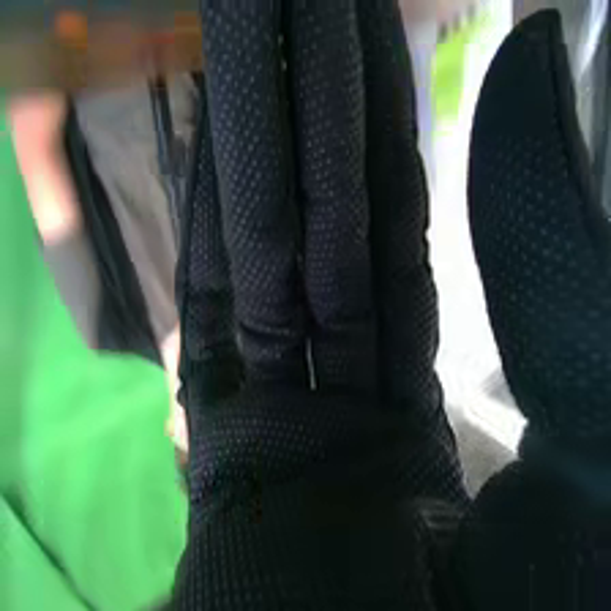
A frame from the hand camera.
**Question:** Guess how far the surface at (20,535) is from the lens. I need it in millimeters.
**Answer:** 1137

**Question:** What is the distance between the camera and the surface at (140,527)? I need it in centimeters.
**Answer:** 127

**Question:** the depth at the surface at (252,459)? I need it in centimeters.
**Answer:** 8

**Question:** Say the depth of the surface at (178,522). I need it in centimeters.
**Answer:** 132

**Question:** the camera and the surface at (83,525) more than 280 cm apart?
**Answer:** no

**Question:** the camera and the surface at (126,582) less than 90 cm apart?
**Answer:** no

